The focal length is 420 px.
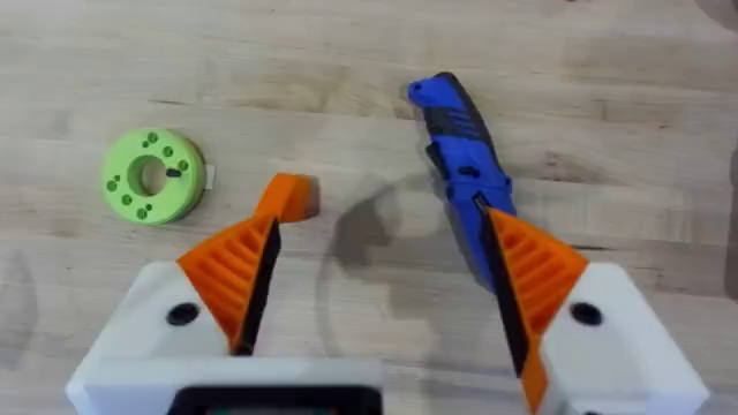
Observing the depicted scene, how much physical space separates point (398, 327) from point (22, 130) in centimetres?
40.8

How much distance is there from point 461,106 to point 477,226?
101mm

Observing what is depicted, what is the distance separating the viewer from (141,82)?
1.323 ft

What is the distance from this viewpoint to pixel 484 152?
1.149 feet

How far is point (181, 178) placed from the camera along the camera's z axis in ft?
1.240

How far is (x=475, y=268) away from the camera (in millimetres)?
385

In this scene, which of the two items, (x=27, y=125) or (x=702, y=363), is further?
(x=27, y=125)

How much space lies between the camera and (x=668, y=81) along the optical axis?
0.381m

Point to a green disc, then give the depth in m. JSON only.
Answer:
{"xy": [152, 174], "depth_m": 0.398}

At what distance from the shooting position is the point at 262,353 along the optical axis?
39.5 centimetres

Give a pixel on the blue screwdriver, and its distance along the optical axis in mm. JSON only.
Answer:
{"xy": [461, 173], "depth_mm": 352}

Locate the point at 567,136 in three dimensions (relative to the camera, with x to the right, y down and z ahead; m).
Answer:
(0.176, -0.059, 0.384)

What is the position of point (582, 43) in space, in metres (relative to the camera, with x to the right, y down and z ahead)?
(0.190, -0.145, 0.385)

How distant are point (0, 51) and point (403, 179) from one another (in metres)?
0.410

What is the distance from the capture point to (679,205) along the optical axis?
37.8 cm

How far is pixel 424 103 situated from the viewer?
1.179 ft

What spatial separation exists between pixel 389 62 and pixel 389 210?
0.137 m
